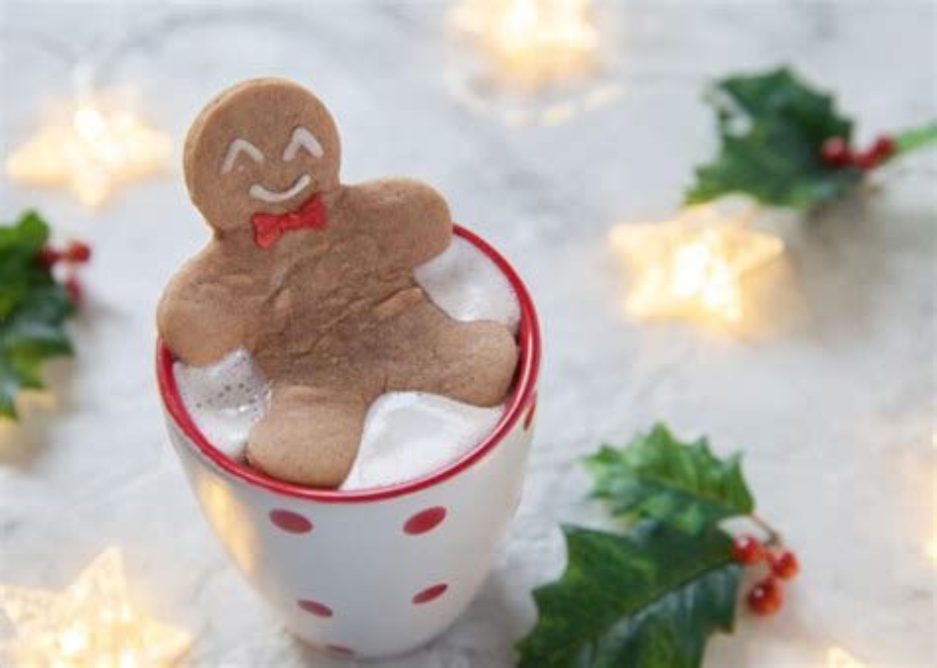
In this image, which is closer: the gingerbread man cookie or the holly leaf at (x=773, y=143)? Answer: That would be the gingerbread man cookie.
Where along the depth axis is the white ceramic mug, counting from the camera? In mm, please. Roughly is fine. Answer: Estimated at 454 mm.
How far from the camera would you say the red bow tie is? In mm, please. Roughly is fine. Answer: The camera is 462 mm from the red bow tie.
What is the distance between the camera and the red mug rim? In mm, please. Roughly is fine. Answer: The camera is 445 mm from the red mug rim.
As seen in the photo, which lies farther from the camera: the surface at (x=809, y=28) or the surface at (x=831, y=524)? Answer: The farther one is the surface at (x=809, y=28).
What's the range from the camera to the surface at (x=155, y=2)? In mm, please. Roughly is fine. Answer: It's roughly 683 mm from the lens.
If I'm looking through this camera, how far away is the surface at (x=331, y=554)? In mm, please. Roughly is fine. Answer: It's about 462 mm away.
